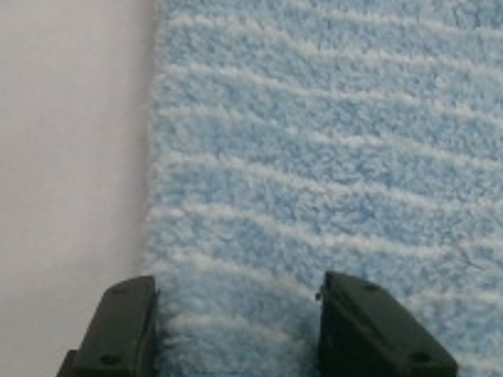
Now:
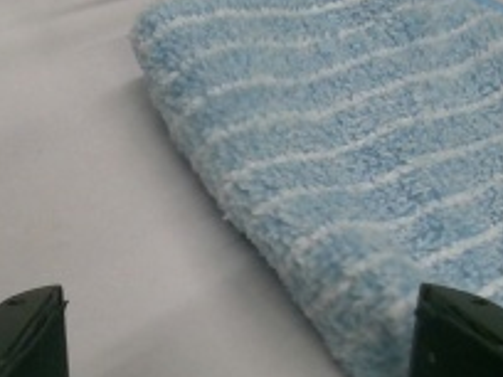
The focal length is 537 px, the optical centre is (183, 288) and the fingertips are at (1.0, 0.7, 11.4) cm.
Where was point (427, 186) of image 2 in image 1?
[385, 166]
